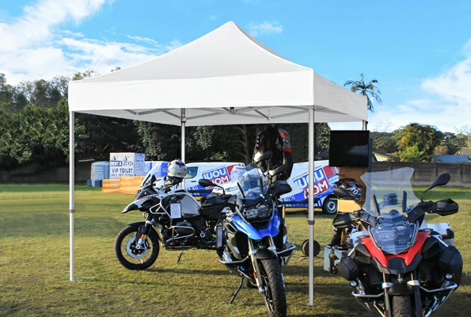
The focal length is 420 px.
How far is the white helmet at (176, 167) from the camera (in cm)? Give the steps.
Edges: (167, 169), (186, 169)
True span ≈ 25.2 cm
Span in the image = 186 - 167 = 19 px
Depth = focal length × true span / span in the image = 420 × 25.2 / 19 = 557.1 cm
